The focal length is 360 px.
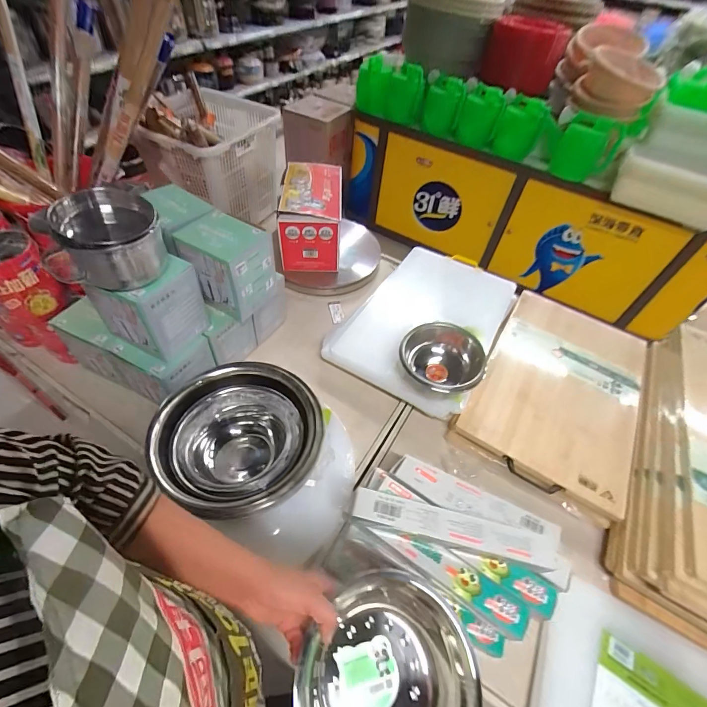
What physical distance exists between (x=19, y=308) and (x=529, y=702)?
1154 millimetres

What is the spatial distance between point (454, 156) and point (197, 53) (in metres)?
1.628

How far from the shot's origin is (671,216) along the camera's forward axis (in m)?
1.595

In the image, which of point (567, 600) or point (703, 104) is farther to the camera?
point (703, 104)

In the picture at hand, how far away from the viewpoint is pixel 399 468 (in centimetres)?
65.7

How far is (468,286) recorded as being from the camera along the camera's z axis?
1.103m

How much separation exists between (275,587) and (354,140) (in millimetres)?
2383

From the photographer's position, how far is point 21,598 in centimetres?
18.8

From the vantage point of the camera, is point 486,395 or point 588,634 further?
point 486,395

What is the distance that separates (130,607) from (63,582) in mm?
48

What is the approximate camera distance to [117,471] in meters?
0.365

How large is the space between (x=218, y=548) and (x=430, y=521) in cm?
31.7

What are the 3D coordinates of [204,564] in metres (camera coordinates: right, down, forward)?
(-0.153, 0.216, 0.370)

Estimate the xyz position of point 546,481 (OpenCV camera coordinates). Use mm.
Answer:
(395, 262, 740)

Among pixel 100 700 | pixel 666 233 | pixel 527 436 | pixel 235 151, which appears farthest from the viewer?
pixel 666 233

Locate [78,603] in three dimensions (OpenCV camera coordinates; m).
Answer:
(-0.155, 0.140, 0.203)

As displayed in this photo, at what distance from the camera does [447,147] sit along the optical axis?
191.5cm

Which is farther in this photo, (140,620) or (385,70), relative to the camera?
(385,70)

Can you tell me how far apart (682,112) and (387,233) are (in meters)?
1.572

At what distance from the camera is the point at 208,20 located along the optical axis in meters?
1.757

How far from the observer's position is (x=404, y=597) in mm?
442

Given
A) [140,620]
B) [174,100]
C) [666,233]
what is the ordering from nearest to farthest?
[140,620]
[174,100]
[666,233]

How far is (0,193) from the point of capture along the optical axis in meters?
0.820
